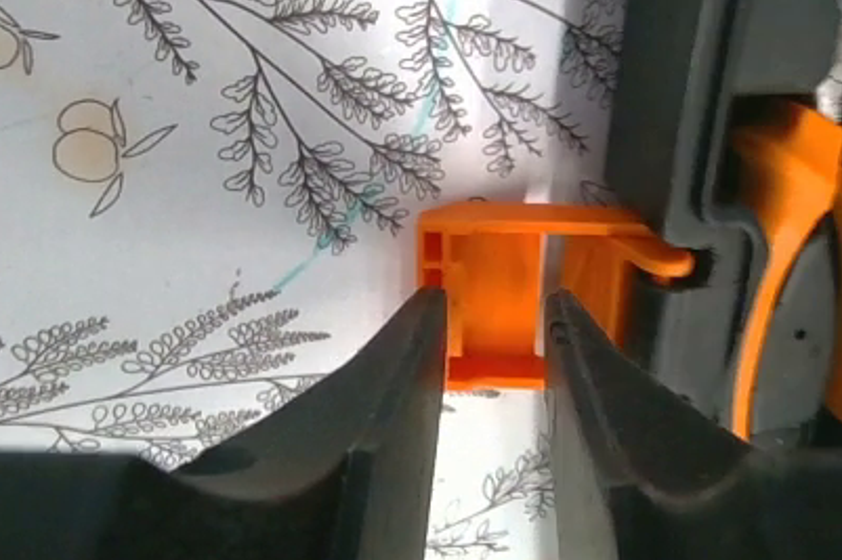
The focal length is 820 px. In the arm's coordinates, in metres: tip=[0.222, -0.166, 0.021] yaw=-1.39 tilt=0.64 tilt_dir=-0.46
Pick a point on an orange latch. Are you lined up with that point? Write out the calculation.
Orange latch: pixel (479, 250)
Spot straight below the gripper: (466, 277)
Gap right in the picture: about 0.003 m
Gap up in the picture: about 0.005 m
Picture right, in the arm's axes = (cos(yaw), sin(yaw)) = (cos(-1.39), sin(-1.39)) = (0.180, -0.984)
Picture up, in the arm's axes = (-sin(yaw), cos(yaw)) = (0.984, 0.180)
Move = gap right * picture right + gap up * picture up = 0.003 * (0.180, -0.984) + 0.005 * (0.984, 0.180) = (0.005, -0.002) m
Target = tip + move = (0.222, -0.166) + (0.005, -0.002) = (0.227, -0.168) m
Length of the move = sqrt(0.005^2 + (-0.002)^2) = 0.005 m
Lined up (within 0.02 m)? 0.005 < 0.02, so yes
